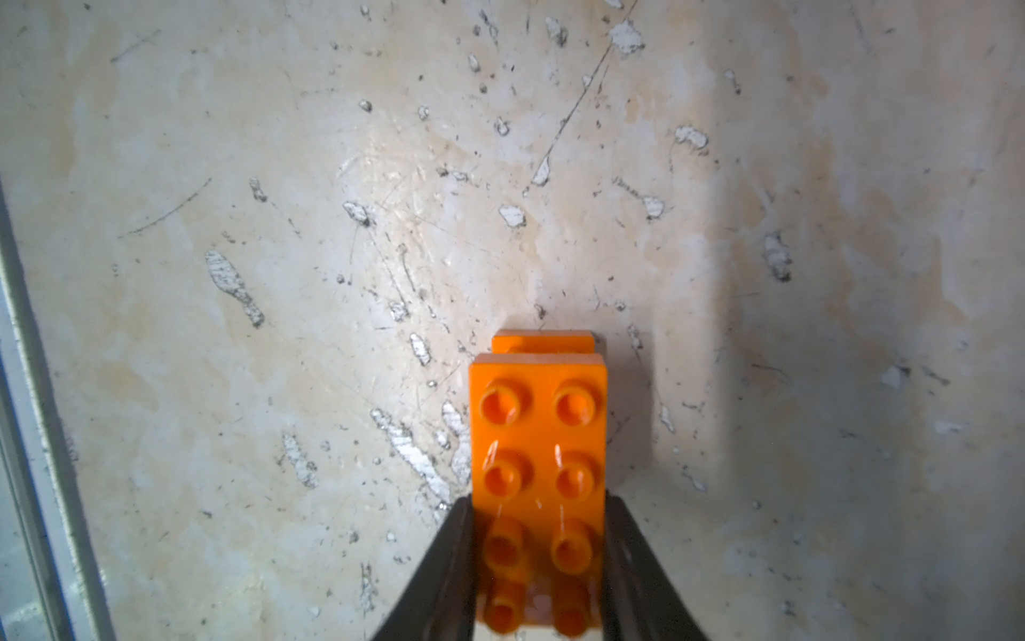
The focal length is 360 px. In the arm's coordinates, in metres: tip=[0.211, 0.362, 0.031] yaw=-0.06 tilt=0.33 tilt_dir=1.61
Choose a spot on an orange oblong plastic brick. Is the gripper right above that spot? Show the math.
Orange oblong plastic brick: at (537, 460)
Spot straight below the gripper: (527, 519)
Offset right in the picture ~ 0.003 m
Offset up in the picture ~ 0.022 m
Picture right, in the arm's axes = (cos(yaw), sin(yaw)) = (cos(-0.06), sin(-0.06)) = (0.998, -0.060)
Picture up, in the arm's axes = (-sin(yaw), cos(yaw)) = (0.060, 0.998)
Move = offset right * picture right + offset up * picture up = 0.003 * (0.998, -0.060) + 0.022 * (0.060, 0.998) = (0.004, 0.022) m
Target = tip + move = (0.211, 0.362) + (0.004, 0.022) = (0.215, 0.384) m
Length of the move = sqrt(0.004**2 + 0.022**2) = 0.022 m
Lined up (within 0.02 m)? 0.022 >= 0.02, so no
